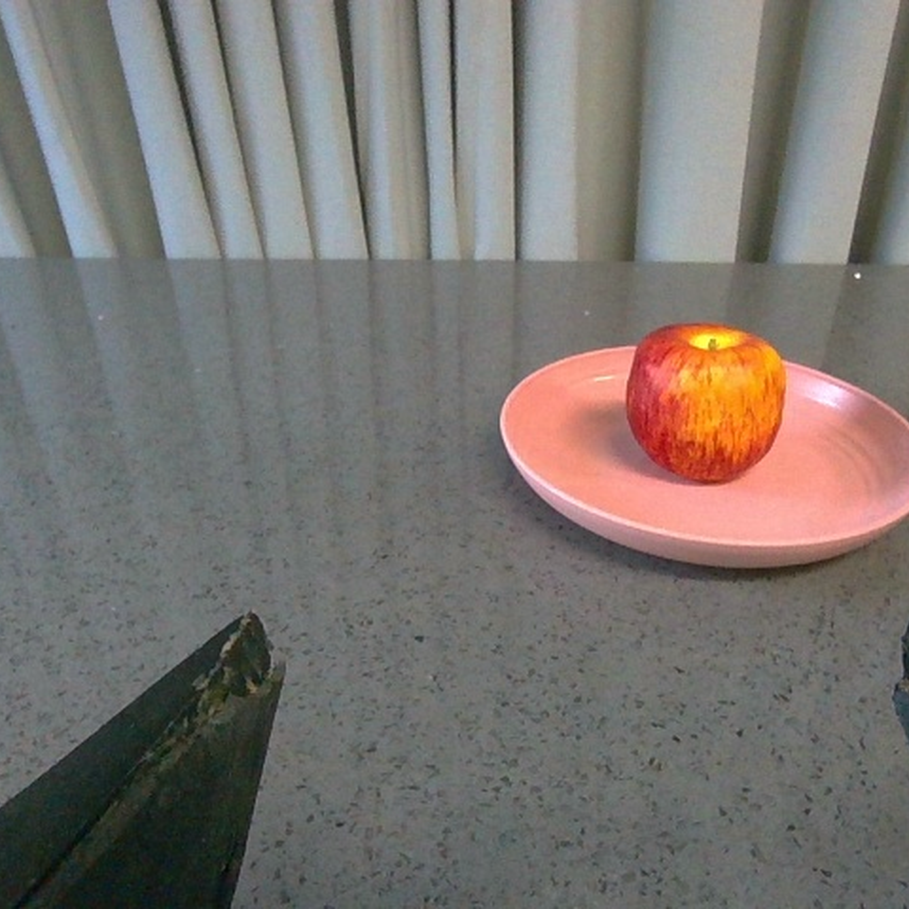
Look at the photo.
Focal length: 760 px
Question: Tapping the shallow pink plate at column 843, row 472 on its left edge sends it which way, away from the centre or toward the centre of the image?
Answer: Away from the centre.

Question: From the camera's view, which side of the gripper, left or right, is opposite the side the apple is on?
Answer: Left.

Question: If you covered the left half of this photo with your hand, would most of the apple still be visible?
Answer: Yes.

